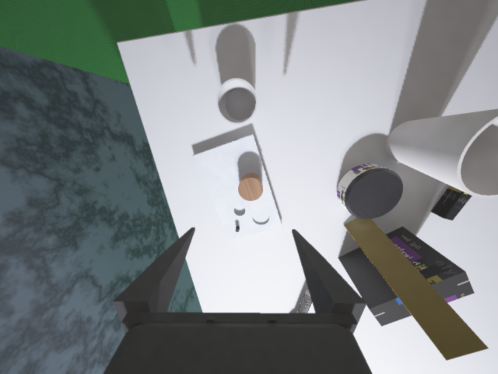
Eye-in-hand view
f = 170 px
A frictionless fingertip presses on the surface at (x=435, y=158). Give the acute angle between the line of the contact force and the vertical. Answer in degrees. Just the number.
83
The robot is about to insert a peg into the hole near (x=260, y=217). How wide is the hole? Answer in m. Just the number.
0.031
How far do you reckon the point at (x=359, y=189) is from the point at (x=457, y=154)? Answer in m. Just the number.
0.106
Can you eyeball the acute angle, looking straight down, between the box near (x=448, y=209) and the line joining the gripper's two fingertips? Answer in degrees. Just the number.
78
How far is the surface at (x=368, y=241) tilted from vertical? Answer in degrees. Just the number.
32
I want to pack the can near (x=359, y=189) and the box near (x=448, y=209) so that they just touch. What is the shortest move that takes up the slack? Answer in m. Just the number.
0.092
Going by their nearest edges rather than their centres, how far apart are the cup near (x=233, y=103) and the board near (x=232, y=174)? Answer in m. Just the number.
0.021
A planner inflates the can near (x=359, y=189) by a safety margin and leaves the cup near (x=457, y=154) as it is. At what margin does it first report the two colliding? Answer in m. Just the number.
0.015
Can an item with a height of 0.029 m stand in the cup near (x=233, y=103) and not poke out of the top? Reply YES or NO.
YES.
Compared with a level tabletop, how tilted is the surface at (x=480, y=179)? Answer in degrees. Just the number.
83
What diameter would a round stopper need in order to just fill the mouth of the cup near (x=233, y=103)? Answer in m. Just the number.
0.047
